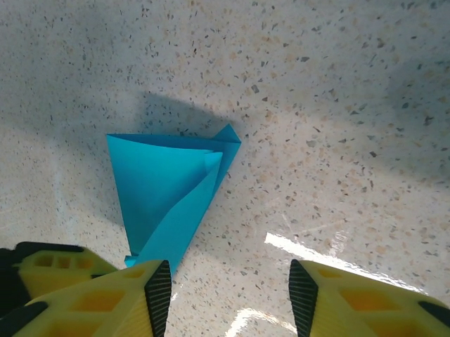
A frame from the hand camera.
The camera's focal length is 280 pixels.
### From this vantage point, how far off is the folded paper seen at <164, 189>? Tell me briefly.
The camera is 16.0 centimeters from the folded paper seen at <164, 189>.

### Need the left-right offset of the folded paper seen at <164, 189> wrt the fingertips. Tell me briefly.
It comes to 3.7 centimeters to the left.

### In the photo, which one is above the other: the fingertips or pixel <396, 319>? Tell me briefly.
The fingertips appear above pixel <396, 319> in the photo.

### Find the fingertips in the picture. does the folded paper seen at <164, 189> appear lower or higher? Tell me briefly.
The folded paper seen at <164, 189> is higher in the picture.

